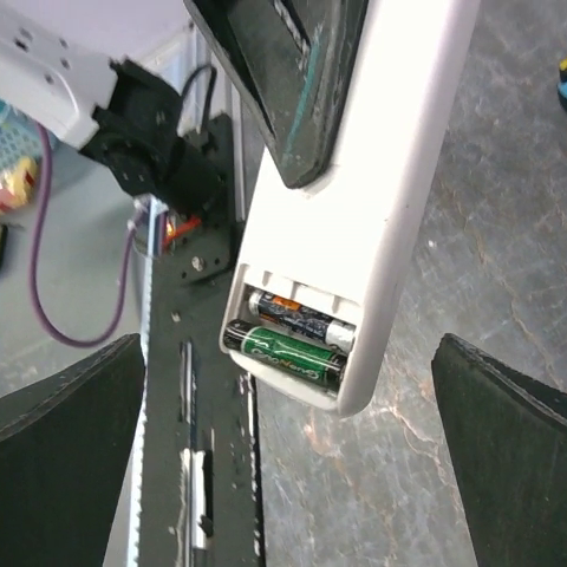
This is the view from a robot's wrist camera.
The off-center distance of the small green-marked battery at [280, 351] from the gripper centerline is 2 mm to the left.
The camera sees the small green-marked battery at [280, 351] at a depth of 150 mm.
